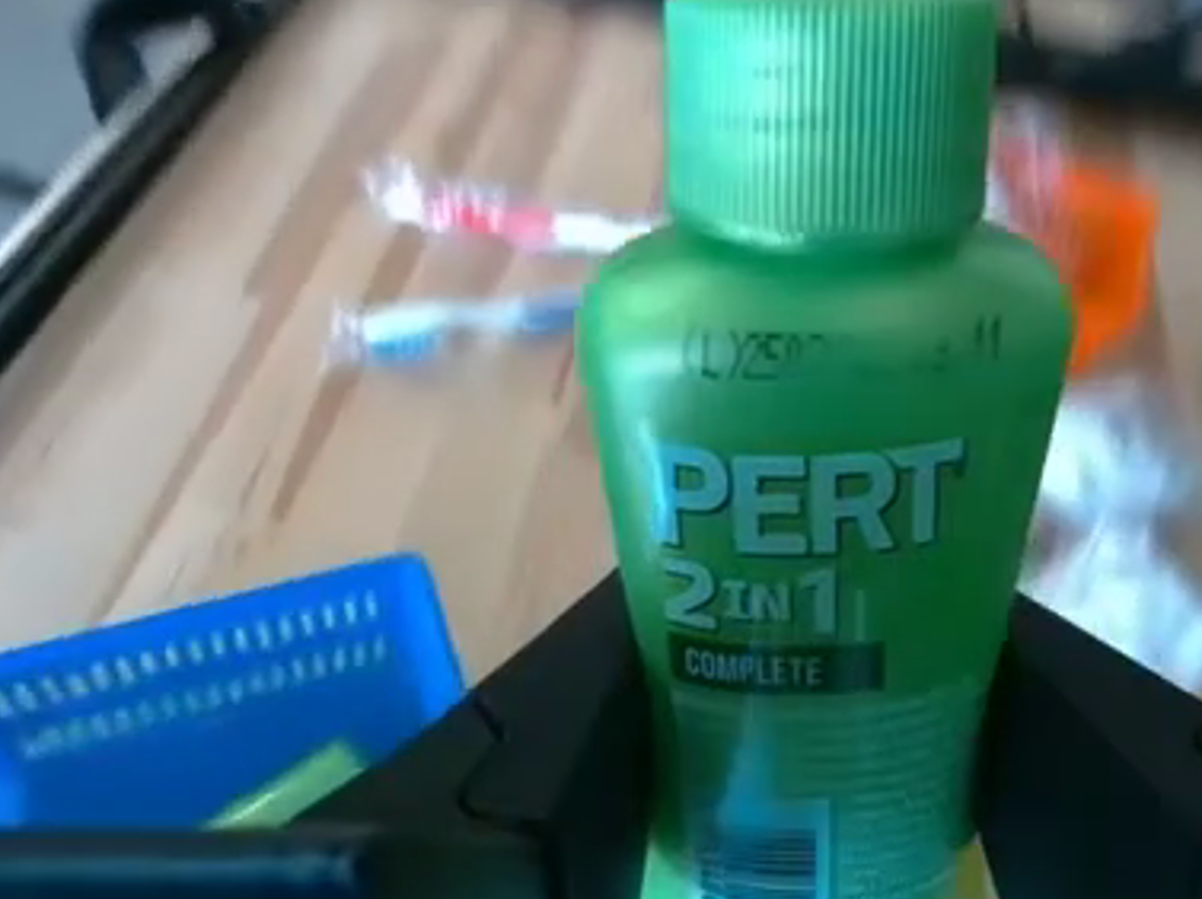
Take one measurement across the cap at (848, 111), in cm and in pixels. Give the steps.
Real size ≈ 2.3 cm
Edge pixels: (664, 111), (986, 111)
Size in the image = 986 - 664 = 322 px
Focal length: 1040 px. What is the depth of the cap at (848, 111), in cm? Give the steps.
Depth = focal length * real size / size in the image = 1040 * 2.3 / 322 = 7.4 cm
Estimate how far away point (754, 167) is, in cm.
7.2
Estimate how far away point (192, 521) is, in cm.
40.9
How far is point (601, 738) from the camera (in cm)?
7.2
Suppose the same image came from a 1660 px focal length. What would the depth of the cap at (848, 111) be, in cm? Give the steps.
Depth = focal length * real size / size in the image = 1660 * 2.3 / 322 = 11.9 cm
